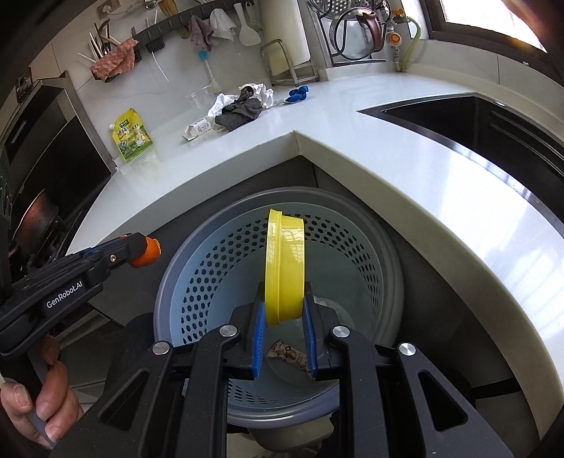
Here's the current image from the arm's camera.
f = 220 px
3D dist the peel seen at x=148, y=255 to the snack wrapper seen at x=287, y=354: 30.8 centimetres.
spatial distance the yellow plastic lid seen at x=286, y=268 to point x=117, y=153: 85.4 centimetres.
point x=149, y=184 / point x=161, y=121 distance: 51.7 centimetres.
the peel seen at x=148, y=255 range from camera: 15.6 centimetres.
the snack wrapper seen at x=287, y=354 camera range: 35.9 centimetres.
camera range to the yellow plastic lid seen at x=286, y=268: 11.0 centimetres.
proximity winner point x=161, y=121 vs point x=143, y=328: Point x=143, y=328.
